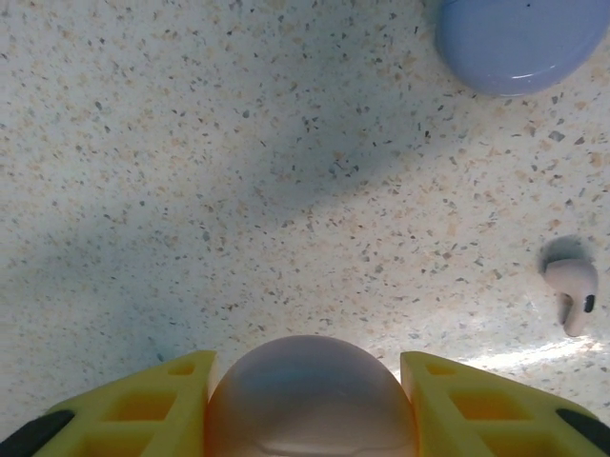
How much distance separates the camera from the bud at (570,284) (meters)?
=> ~0.136 m
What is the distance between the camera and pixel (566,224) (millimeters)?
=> ~140 mm
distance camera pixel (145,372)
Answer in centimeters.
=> ~7.8 cm
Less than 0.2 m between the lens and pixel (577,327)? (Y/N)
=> Y
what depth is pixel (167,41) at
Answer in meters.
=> ~0.165 m
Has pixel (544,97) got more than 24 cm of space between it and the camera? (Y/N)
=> N
